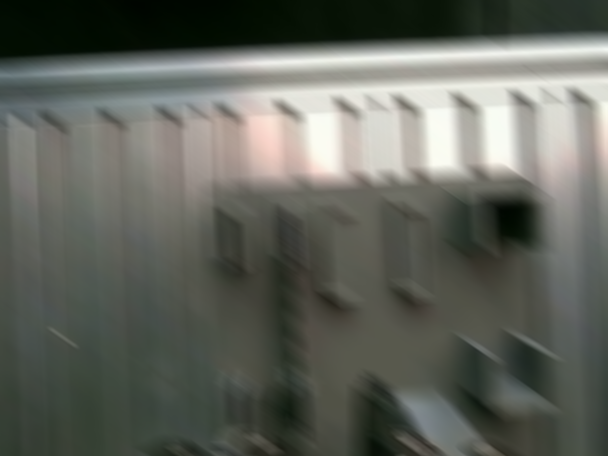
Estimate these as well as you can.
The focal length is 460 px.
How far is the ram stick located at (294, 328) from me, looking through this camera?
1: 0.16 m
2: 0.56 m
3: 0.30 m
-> 3
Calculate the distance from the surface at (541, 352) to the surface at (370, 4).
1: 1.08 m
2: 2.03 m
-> 1
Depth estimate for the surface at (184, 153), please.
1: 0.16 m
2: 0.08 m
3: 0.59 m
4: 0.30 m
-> 4
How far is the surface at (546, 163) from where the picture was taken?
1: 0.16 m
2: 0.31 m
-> 2
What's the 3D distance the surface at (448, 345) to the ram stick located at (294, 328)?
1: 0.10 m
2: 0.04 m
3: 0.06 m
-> 1
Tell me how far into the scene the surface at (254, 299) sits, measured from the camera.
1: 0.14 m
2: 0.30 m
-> 2
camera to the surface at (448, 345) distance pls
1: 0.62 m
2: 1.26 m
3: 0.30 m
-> 3
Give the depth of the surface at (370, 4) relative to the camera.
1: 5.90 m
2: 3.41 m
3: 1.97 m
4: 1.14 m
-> 4
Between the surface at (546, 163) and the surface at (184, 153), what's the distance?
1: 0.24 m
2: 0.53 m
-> 1
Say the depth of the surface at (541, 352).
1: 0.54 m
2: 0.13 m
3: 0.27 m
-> 3
